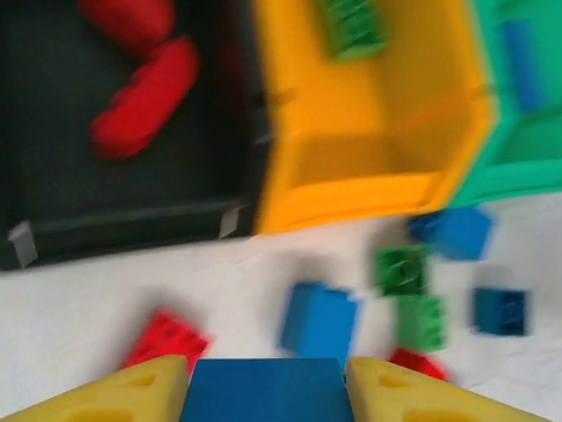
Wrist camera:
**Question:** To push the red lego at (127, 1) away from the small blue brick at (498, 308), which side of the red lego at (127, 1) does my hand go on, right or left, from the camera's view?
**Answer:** right

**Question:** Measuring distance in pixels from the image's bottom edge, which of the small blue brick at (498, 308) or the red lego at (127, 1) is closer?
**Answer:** the small blue brick

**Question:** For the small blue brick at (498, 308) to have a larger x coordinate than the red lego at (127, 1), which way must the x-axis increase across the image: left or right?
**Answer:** right

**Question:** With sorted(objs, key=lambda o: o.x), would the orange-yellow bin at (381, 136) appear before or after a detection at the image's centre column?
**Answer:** after

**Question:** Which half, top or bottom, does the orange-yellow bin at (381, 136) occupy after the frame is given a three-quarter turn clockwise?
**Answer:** top

